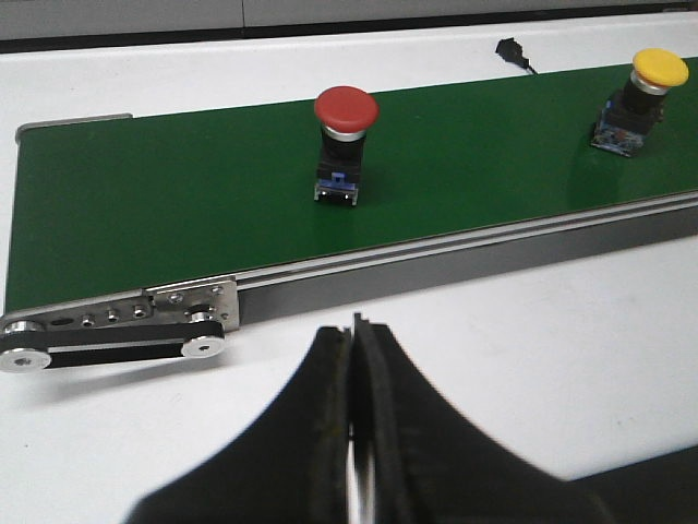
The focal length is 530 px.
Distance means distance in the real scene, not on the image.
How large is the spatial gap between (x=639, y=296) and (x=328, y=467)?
43.6 centimetres

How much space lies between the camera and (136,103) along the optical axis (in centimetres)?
50.9

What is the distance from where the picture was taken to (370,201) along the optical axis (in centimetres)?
37.8

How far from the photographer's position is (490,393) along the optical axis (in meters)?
0.37

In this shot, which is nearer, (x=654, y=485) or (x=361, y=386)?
(x=361, y=386)

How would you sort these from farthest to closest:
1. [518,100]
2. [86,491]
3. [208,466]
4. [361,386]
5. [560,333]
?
[518,100] → [560,333] → [86,491] → [361,386] → [208,466]

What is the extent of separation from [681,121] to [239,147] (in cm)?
37.0

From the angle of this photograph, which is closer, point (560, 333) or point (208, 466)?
point (208, 466)

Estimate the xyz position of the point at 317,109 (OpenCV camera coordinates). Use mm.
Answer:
(-19, -75, 313)

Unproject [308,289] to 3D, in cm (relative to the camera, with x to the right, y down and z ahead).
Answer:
(-3.2, 4.0, 41.0)

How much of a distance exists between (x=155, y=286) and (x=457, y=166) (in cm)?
23.1

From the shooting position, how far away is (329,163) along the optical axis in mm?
340

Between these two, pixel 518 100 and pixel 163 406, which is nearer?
pixel 163 406

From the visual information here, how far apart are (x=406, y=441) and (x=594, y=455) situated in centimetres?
34.3

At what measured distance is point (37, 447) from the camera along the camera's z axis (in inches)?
12.90

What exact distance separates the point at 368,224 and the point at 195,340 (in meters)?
0.13

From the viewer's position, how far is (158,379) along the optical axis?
359 mm

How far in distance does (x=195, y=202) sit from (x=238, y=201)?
0.03m

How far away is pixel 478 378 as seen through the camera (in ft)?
1.25

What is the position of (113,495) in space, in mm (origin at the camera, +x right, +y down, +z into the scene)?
(-138, 151, 316)

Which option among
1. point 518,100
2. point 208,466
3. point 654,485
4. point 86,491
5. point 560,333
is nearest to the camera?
point 208,466

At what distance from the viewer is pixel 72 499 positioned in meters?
0.31

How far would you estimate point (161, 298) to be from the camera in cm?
32.6
